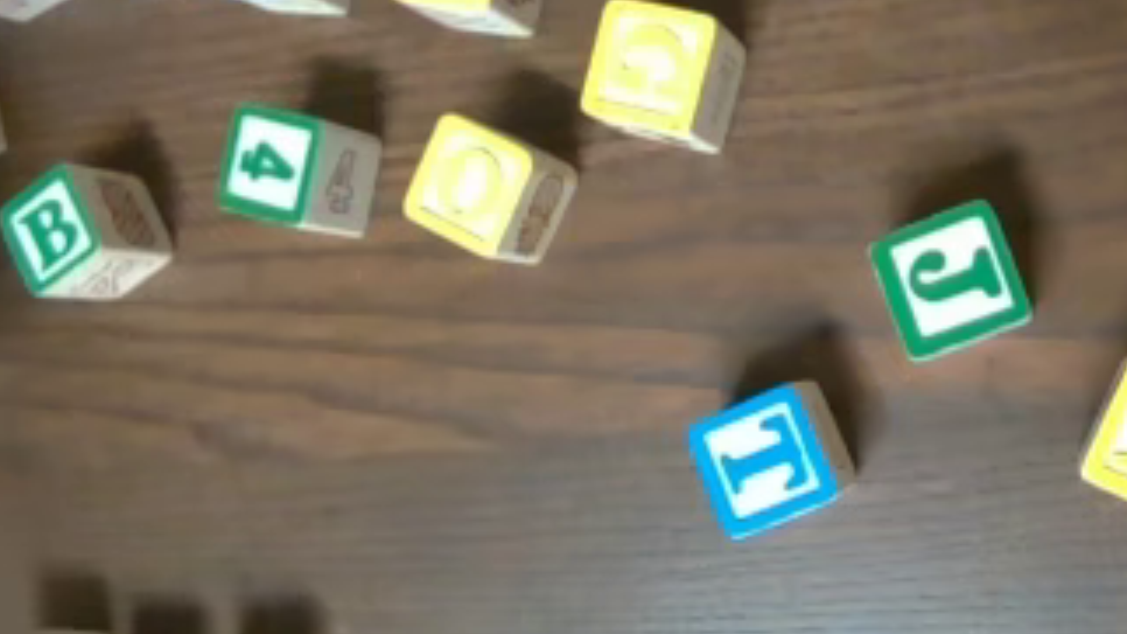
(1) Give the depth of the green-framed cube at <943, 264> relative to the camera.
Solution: It's about 26.4 centimetres away.
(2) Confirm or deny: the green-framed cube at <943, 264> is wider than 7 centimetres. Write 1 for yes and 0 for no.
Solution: 0
